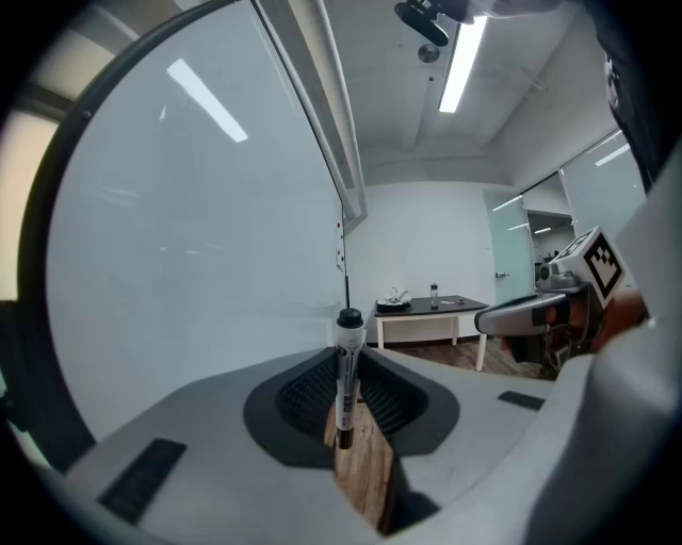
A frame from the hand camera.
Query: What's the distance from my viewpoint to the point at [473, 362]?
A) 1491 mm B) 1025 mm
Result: A)
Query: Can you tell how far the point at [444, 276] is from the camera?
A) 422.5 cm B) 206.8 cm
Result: B)
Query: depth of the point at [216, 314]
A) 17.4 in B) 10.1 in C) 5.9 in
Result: C)
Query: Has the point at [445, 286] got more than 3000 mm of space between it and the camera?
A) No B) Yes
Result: A)
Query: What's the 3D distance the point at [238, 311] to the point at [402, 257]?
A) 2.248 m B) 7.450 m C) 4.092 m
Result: A)
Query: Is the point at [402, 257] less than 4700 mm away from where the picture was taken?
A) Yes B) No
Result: A)
